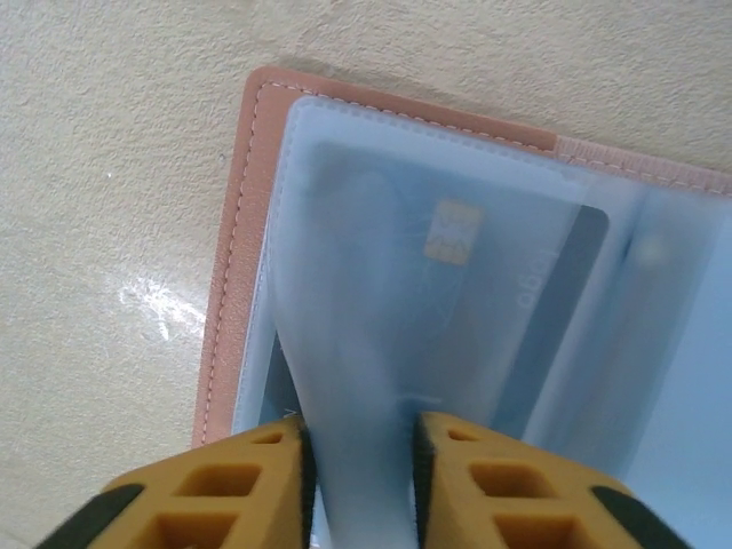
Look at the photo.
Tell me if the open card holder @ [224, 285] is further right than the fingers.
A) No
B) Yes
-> A
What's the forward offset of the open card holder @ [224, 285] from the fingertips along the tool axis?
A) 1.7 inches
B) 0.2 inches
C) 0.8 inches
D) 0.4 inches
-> C
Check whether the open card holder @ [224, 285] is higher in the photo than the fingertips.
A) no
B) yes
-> B
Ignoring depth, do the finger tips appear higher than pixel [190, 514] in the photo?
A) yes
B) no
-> A
